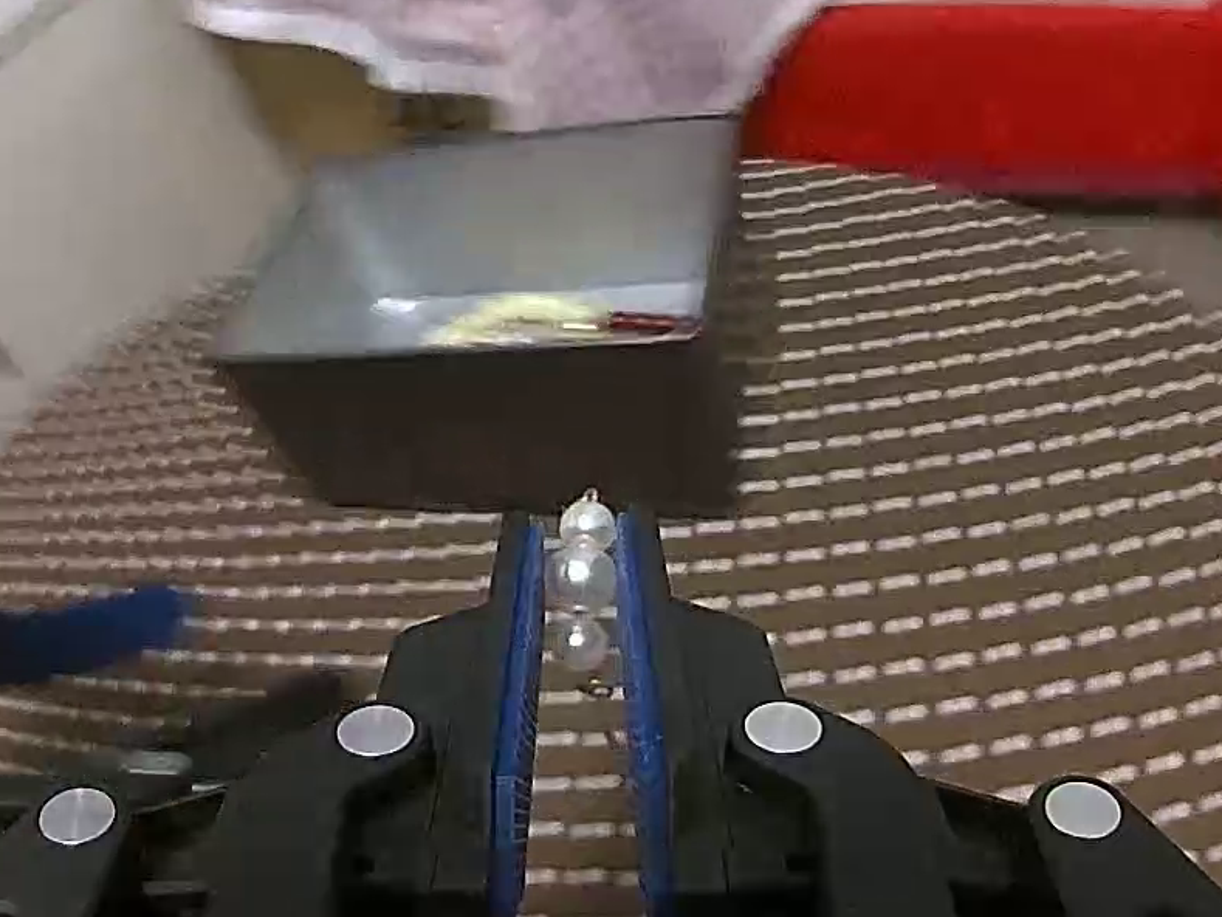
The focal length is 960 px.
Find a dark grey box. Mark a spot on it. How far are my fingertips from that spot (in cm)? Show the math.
Where the fingertips would meet: pixel (579, 583), depth ≈ 12.9 cm
Dark grey box: pixel (618, 220), depth ≈ 31.0 cm
Forward = object depth - fingertip depth = 31.0 - 12.9 = 18.1 cm
Right of the fingertips ≈ 1.4 cm
Down from the fingertips ≈ -6.9 cm
Distance = sqrt(forward^2 + right^2 + down^2) = sqrt(18.1^2 + 1.4^2 + (-6.9)^2) = 19.4 cm
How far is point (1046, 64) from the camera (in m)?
1.096
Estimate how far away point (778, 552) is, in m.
0.243
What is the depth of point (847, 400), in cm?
27.3
